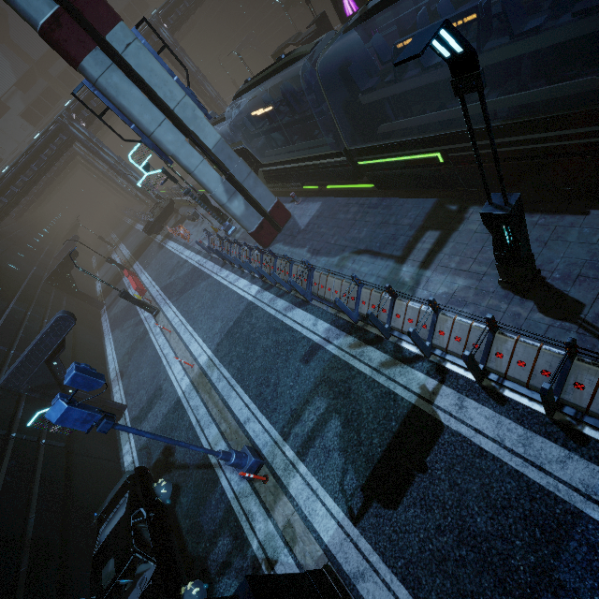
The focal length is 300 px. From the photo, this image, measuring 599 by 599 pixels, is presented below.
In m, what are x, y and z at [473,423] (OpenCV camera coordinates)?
(3.44, 2.46, 5.94)

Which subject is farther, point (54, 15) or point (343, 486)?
point (54, 15)

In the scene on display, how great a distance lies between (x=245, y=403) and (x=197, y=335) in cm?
576

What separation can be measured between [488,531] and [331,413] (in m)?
3.82

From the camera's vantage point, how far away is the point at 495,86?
8609 mm

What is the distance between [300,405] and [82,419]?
5.19 meters

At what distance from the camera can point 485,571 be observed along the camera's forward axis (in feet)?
15.7

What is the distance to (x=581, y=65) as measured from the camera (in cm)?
679

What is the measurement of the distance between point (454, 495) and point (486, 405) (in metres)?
1.79

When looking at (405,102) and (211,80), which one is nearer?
(405,102)

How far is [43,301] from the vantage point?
2194cm

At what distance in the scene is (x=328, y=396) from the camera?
27.2 ft

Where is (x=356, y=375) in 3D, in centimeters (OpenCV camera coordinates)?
(153, 206, 810)

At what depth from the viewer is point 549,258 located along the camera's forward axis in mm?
6719

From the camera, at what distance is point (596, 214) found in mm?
6621

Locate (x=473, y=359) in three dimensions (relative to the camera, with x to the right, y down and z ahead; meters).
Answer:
(3.24, 1.13, 5.59)

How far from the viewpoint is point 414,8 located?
15.9 m

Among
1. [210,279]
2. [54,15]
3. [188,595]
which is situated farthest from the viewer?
[210,279]

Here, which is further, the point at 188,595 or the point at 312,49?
the point at 312,49

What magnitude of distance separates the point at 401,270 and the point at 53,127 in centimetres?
3612

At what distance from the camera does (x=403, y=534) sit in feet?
18.6

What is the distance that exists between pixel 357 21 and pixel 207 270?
13.7 meters

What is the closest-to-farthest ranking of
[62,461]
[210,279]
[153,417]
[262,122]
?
[62,461] → [153,417] → [262,122] → [210,279]
